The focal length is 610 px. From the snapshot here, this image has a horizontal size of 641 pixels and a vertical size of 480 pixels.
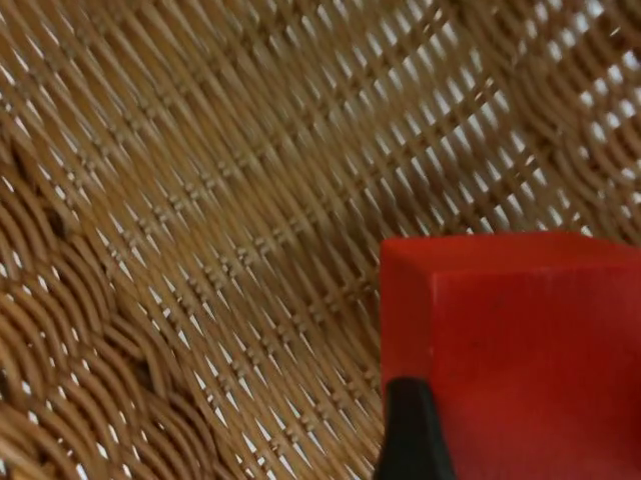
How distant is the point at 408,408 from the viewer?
0.101 metres

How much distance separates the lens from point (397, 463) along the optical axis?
0.084 m

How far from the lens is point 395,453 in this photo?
8.7cm

